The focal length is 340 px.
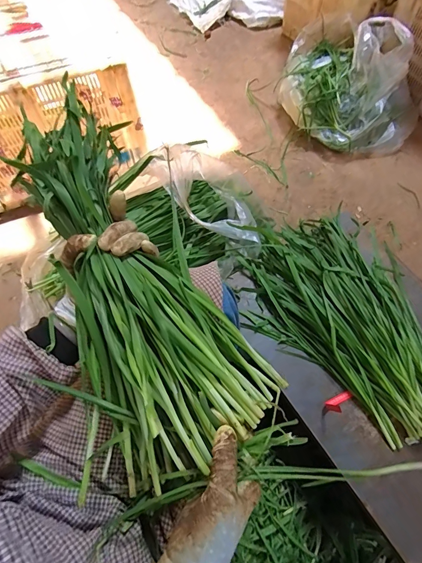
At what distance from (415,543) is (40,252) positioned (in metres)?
0.862

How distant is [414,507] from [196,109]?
127.7cm

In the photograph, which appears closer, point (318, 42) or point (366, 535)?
point (366, 535)

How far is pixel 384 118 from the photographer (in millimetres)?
1083

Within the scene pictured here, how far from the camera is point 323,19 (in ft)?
3.623

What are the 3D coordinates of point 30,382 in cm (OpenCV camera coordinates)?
(-20.1, 11.3, 37.8)

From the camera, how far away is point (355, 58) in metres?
1.055

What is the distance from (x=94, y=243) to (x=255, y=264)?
13.90 inches

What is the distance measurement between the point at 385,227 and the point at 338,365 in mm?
663

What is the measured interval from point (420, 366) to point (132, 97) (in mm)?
975

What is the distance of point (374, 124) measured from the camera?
42.69 inches

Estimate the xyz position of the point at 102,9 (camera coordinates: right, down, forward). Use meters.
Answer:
(-0.414, -1.041, 1.362)

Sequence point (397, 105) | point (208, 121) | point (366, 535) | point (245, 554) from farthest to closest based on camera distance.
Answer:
1. point (208, 121)
2. point (397, 105)
3. point (366, 535)
4. point (245, 554)

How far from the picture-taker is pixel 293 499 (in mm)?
621

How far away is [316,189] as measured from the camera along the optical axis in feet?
3.721

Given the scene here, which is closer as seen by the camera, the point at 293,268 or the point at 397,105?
the point at 293,268

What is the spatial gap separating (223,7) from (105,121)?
32.04 inches

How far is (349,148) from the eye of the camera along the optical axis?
113.4 cm

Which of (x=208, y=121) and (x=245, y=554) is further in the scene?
(x=208, y=121)

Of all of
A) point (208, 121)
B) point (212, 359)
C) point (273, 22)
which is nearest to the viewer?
point (212, 359)

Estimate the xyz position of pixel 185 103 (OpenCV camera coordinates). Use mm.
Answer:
(-90, -638, 1248)

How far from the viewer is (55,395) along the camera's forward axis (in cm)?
41.3

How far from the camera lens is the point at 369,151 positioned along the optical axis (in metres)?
1.139
